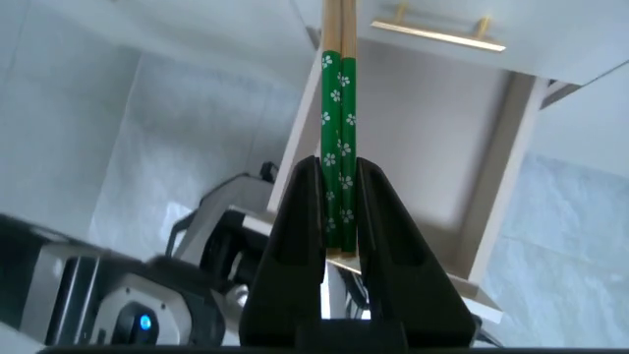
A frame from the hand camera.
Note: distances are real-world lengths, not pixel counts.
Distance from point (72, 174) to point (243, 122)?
Straight line: 0.637m.
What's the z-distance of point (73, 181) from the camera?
The camera is 1.140m from point (73, 181).
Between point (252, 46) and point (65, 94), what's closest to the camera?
Point (252, 46) sits closer.
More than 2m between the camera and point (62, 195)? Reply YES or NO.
NO
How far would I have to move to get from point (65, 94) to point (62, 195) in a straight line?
Approximately 0.357m.
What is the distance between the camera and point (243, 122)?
1.109m, roughly.
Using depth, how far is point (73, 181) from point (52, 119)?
Best guess: 0.242m.
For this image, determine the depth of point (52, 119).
I'd estimate 1.005m.
